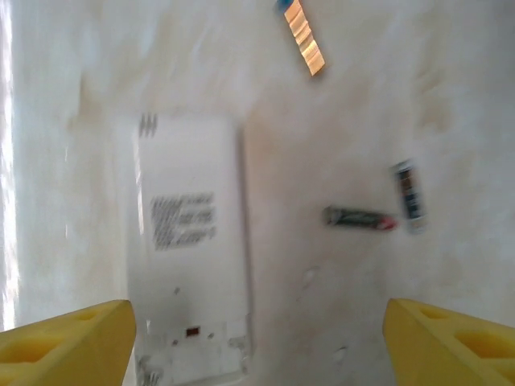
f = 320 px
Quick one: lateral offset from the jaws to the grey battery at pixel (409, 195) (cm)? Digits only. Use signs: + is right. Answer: 9.0
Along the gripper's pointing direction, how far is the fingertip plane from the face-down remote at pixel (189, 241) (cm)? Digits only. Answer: 4.6
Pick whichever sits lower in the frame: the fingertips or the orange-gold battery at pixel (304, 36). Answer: the fingertips
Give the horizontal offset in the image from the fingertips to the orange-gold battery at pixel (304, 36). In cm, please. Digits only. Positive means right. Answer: 2.4
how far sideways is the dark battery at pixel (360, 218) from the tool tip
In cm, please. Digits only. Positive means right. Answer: 5.7
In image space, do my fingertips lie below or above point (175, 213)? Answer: below
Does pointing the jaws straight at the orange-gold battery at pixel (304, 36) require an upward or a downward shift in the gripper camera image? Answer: up
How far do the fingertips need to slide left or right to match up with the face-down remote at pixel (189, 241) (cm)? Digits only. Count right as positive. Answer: -3.0
